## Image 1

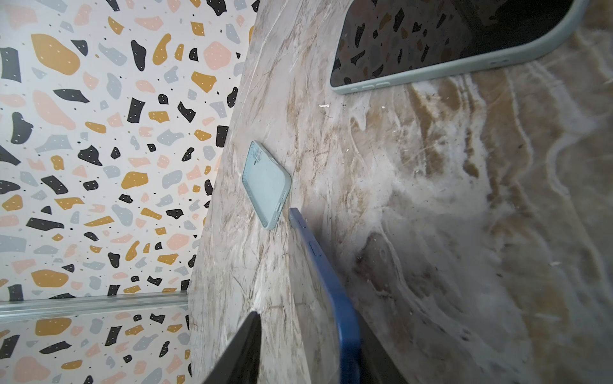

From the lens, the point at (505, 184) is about 9.6 centimetres away.
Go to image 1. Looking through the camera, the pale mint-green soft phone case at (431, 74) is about 12.6 centimetres away.
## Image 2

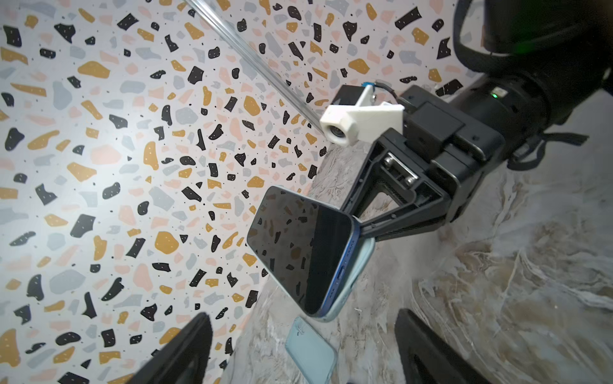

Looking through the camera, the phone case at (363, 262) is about 15.5 centimetres away.
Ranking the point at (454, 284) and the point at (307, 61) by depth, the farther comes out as the point at (307, 61).
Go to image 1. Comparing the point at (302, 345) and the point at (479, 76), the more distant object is the point at (302, 345).
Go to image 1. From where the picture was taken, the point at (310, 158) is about 22.5 centimetres away.
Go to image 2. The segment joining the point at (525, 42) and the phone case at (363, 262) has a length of 15.5 centimetres.
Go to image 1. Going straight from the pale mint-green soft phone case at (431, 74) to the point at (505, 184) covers 7.0 centimetres.
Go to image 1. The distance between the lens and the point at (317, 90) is 23.2 centimetres.
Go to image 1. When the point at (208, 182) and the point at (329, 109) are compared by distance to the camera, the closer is the point at (329, 109).
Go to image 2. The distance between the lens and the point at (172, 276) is 63.2 centimetres.
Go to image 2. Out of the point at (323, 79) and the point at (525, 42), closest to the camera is the point at (525, 42).
